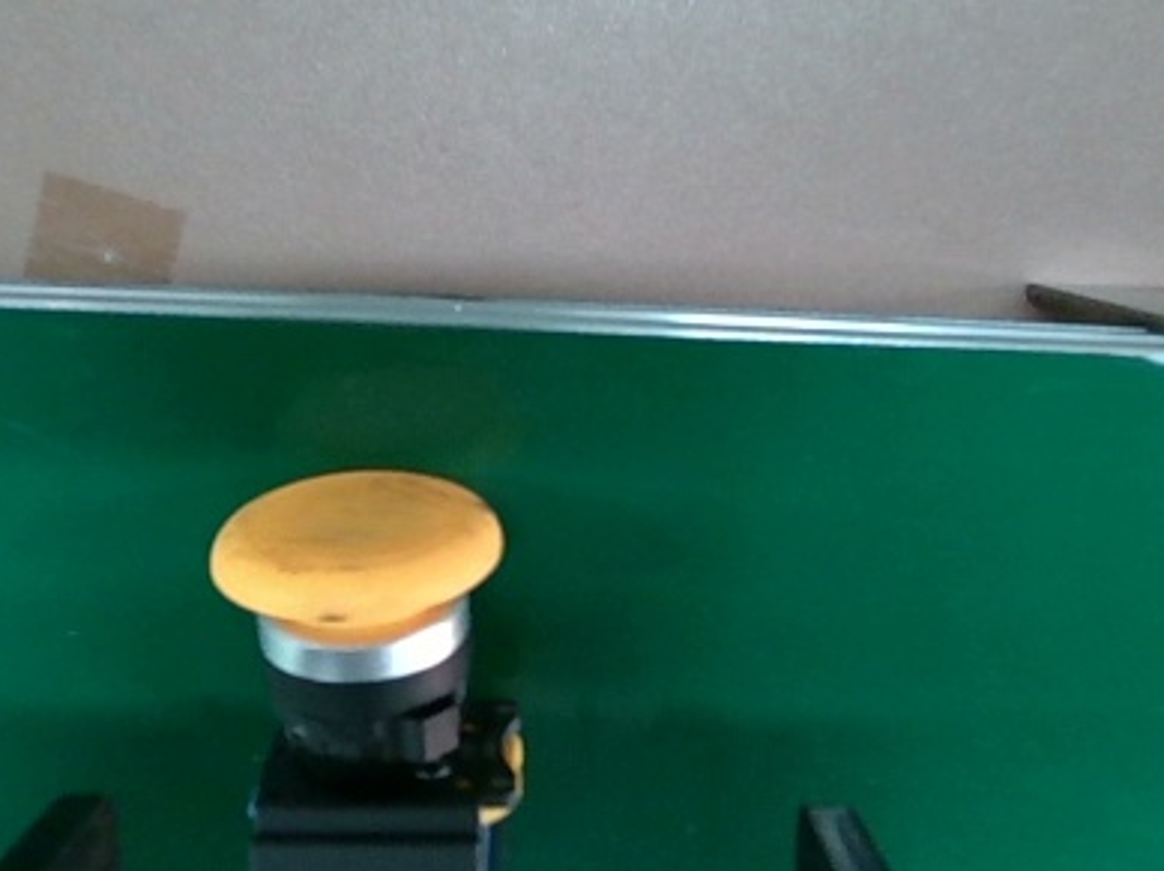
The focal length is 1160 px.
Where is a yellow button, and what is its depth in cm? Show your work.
Position in the image: (351, 558)
Edges: (212, 578), (499, 537)
Apparent size = sqrt((499 - 212)^2 + (578 - 537)^2) = 290 px
Physical size ≈ 4.0 cm
Depth = focal length * physical size / apparent size = 1160 * 4.0 / 290 = 16.0 cm
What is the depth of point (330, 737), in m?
0.159
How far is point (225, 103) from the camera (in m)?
0.230
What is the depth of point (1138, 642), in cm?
18.1
